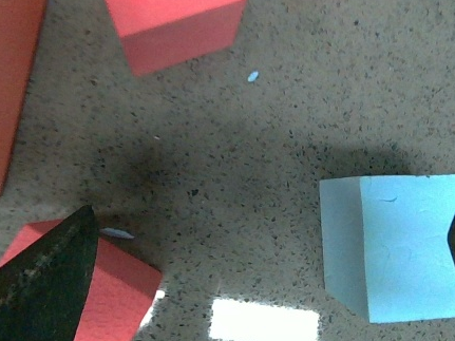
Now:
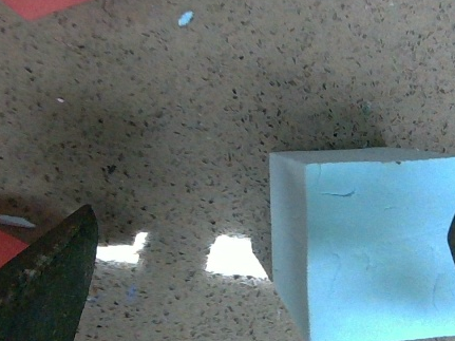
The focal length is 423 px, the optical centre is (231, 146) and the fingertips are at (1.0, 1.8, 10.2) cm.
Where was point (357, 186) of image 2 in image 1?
[398, 194]
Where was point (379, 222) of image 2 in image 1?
[416, 222]
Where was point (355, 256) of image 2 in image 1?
[400, 248]
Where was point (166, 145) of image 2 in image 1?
[238, 173]
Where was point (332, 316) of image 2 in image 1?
[385, 295]
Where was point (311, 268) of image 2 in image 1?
[368, 256]
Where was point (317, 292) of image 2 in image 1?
[372, 276]
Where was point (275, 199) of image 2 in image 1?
[326, 215]
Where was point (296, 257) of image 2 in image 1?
[351, 254]
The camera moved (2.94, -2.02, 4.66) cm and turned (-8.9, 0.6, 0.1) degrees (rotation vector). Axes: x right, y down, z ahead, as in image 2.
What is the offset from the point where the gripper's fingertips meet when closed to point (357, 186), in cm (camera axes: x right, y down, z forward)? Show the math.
In image 1: (398, 194)
Lens distortion: small
With the camera's turn undone = (398, 194) rotated by (8.9, -0.6, -0.1) degrees = (392, 128)
Parallax in y = 128 - 186 = -58 px
Pixels from centre = 128 - 146 = -18 px
Depth = (focal length * move down - pixels from centre * move ahead) / parallax = (423 * (-2.02) - (-18) * 4.66) / (-58) = (-854.46 - (-83.88)) / (-58) = -770.58 / (-58) = 13.3 cm
Right of the camera = (x - centre x) * depth / focal length = (357 - 231) * 13.3 / 423 = 4.0 cm
Down from the camera = (y - centre y) * depth / focal length = (186 - 146) * 13.3 / 423 = 1.3 cm
From the fingertips = (right, down, depth) - fingertips = (4.0, 1.3, 13.3) - (1.0, 1.8, 10.2) = (3.0, -0.5, 3.1) cm
Between the fingers? no
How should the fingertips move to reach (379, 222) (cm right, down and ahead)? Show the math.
In image 1: (416, 222)
Lens distortion: small
With the camera's turn undone = (416, 222) rotated by (8.9, -0.6, -0.1) degrees = (408, 155)
Parallax in y = 155 - 222 = -67 px
Pixels from centre = 155 - 146 = 9 px
Depth = (focal length * move down - pixels from centre * move ahead) / parallax = (423 * (-2.02) - 9 * 4.66) / (-67) = (-854.46 - 41.94) / (-67) = -896.4 / (-67) = 13.4 cm
Right of the camera = (x - centre x) * depth / focal length = (379 - 231) * 13.4 / 423 = 4.7 cm
Down from the camera = (y - centre y) * depth / focal length = (222 - 146) * 13.4 / 423 = 2.4 cm
From the fingertips = (right, down, depth) - fingertips = (4.7, 2.4, 13.4) - (1.0, 1.8, 10.2) = (3.7, 0.6, 3.2) cm
Between the fingers? no
